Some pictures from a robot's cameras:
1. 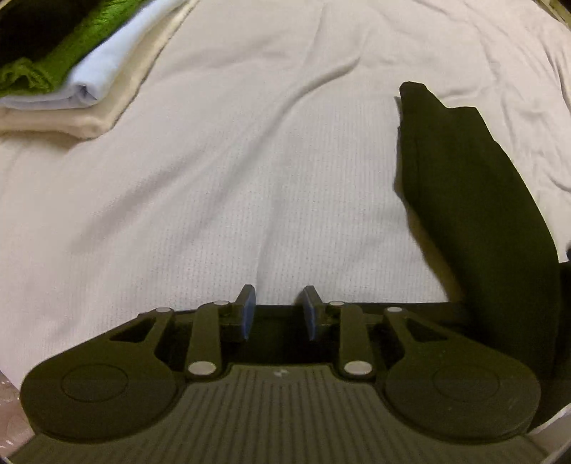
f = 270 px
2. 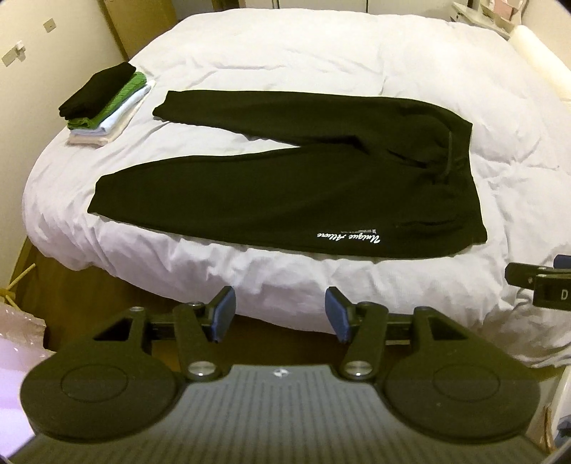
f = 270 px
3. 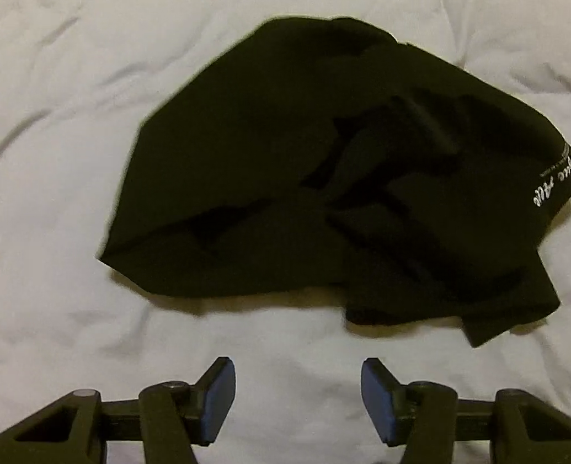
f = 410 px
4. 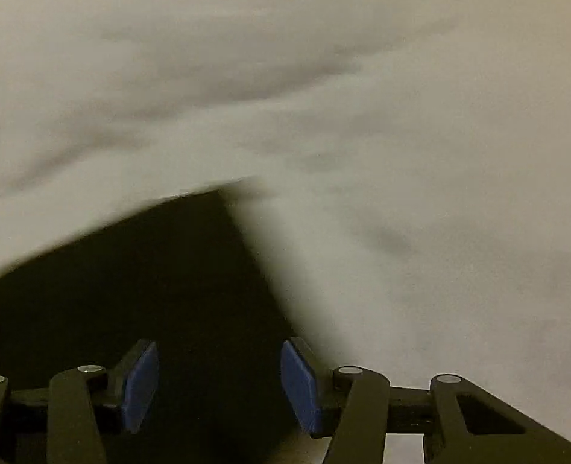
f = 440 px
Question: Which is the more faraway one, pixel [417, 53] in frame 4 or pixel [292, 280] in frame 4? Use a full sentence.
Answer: Between pixel [292, 280] in frame 4 and pixel [417, 53] in frame 4, the one that lies farther from the camera is pixel [417, 53] in frame 4.

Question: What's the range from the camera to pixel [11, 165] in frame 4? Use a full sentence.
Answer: As far as I can tell, pixel [11, 165] in frame 4 is 327 millimetres from the camera.

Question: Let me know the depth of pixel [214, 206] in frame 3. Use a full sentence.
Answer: The photo places pixel [214, 206] in frame 3 at a depth of 355 millimetres.

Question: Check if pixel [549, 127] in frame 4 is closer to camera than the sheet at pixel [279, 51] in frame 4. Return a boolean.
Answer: true

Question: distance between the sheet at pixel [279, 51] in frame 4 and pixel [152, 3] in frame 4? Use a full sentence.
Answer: The distance from the sheet at pixel [279, 51] in frame 4 to pixel [152, 3] in frame 4 is 138 millimetres.

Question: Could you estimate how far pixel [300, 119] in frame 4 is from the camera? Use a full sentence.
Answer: Along the camera's viewing axis, pixel [300, 119] in frame 4 is 315 millimetres out.

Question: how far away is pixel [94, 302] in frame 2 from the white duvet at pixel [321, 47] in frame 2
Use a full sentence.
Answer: Taking depth into account, the white duvet at pixel [321, 47] in frame 2 and pixel [94, 302] in frame 2 are 1563 millimetres apart.

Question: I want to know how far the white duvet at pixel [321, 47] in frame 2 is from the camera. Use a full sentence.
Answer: Measured from the camera, the white duvet at pixel [321, 47] in frame 2 is 780 millimetres away.

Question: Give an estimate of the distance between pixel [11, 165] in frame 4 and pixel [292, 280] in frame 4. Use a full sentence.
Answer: The estimated distance from pixel [292, 280] in frame 4 to pixel [11, 165] in frame 4 is 258 millimetres.

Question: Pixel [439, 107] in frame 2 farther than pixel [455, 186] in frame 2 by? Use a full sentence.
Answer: Along the optical axis, pixel [439, 107] in frame 2 is offset behind pixel [455, 186] in frame 2 by 74 millimetres.

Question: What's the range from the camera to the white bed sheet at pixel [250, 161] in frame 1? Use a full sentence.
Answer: The white bed sheet at pixel [250, 161] in frame 1 lies at roughly 200 millimetres from the camera.

